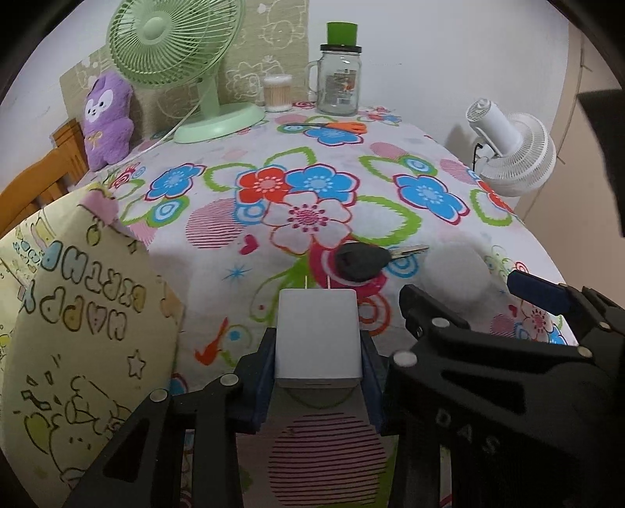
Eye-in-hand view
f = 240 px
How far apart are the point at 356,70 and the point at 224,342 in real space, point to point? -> The straight-line distance between the point at 356,70 and the point at 224,342 is 441mm.
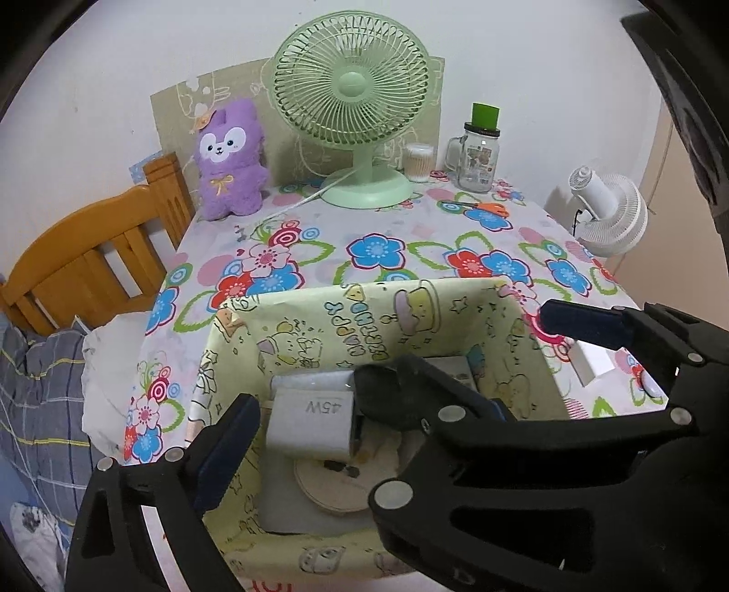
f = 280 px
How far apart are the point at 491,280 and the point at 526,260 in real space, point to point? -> The straight-line distance between the point at 491,280 and the point at 526,260 is 234mm.
